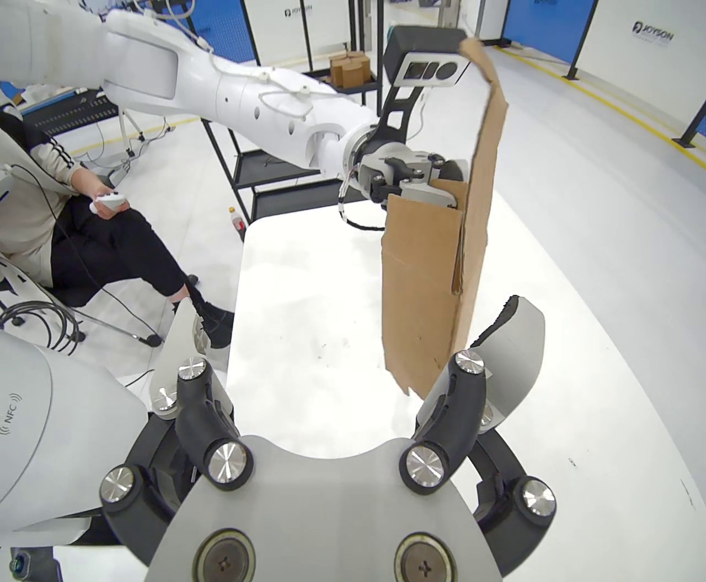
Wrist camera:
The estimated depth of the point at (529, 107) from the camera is 202.0 cm.
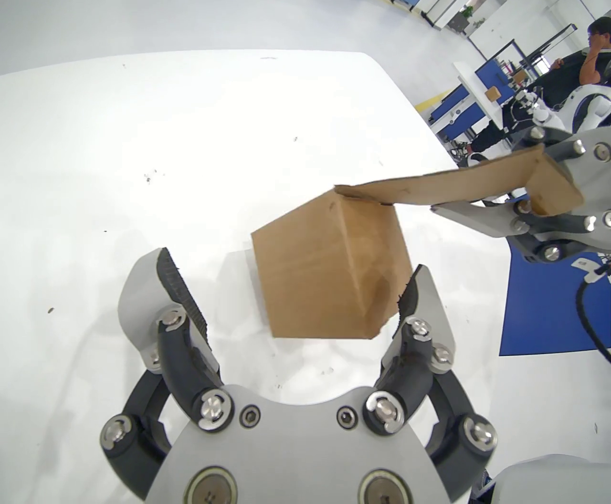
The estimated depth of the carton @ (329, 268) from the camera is 12.7 cm.
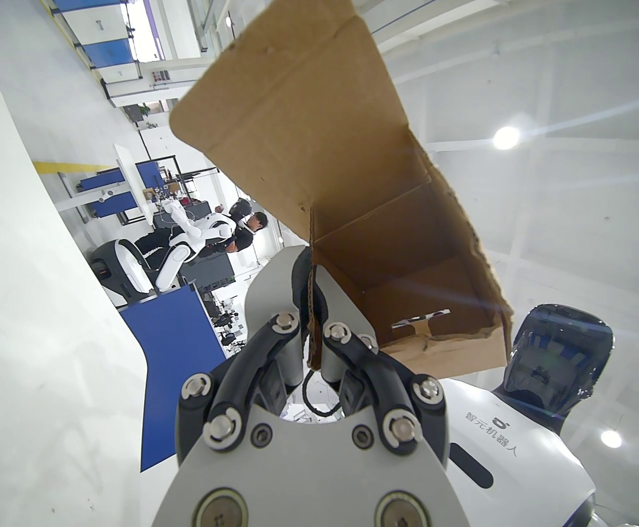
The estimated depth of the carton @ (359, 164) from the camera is 10.9 cm.
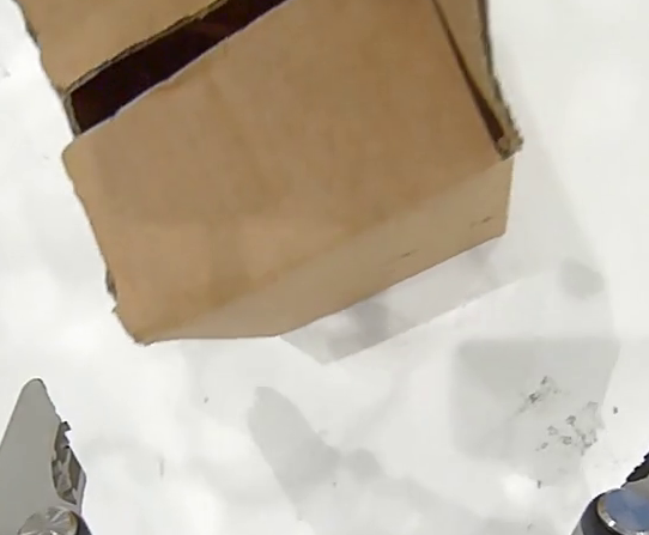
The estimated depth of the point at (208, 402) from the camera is 19.6 cm.
